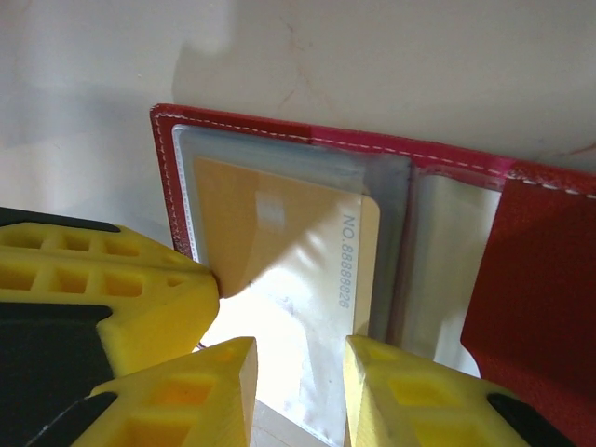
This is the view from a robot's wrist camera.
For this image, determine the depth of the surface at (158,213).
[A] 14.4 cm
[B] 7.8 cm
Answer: [A] 14.4 cm
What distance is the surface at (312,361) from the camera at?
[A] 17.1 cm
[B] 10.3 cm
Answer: [B] 10.3 cm
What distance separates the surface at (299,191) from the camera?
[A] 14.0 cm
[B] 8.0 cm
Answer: [B] 8.0 cm
